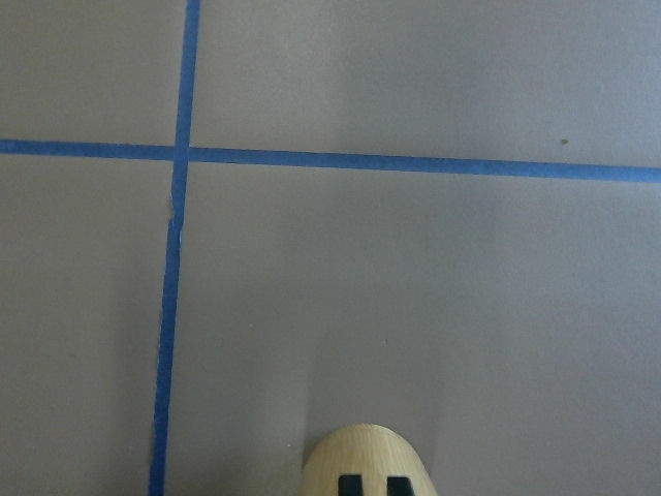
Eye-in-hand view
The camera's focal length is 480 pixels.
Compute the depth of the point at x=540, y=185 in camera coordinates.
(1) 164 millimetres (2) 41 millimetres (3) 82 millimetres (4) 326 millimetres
4
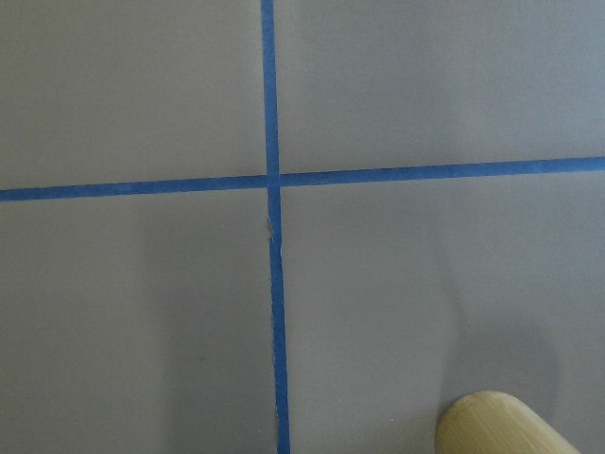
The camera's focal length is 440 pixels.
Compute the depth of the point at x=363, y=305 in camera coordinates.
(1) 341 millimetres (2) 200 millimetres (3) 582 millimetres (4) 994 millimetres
1
